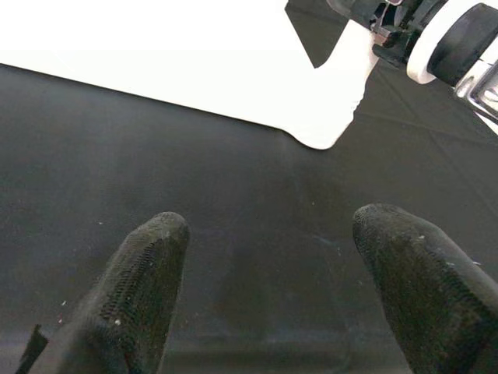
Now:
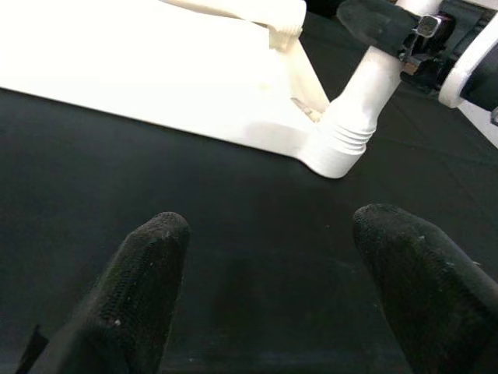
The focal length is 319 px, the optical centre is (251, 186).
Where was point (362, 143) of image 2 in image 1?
[350, 112]
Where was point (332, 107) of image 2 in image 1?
[318, 75]
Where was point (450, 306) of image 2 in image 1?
on the gripper
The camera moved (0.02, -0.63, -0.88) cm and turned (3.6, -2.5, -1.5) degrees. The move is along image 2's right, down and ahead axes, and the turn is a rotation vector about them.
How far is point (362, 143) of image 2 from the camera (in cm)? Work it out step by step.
Same point in image 1: (350, 112)
Lens distortion: small
With the camera's turn undone = (350, 112) rotated by (-3.6, 2.5, 1.5) degrees = (366, 135)
Shift in y = 135 − 143 = -8 px, too small to triangulate
Depth by eye ≈ 32.7 cm
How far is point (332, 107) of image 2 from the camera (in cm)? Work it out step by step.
Same point in image 1: (318, 75)
Lens distortion: small
With the camera's turn undone = (318, 75) rotated by (-3.6, 2.5, 1.5) degrees = (334, 98)
Shift in y = 98 − 107 = -9 px, too small to triangulate
Depth by eye ≈ 32.6 cm
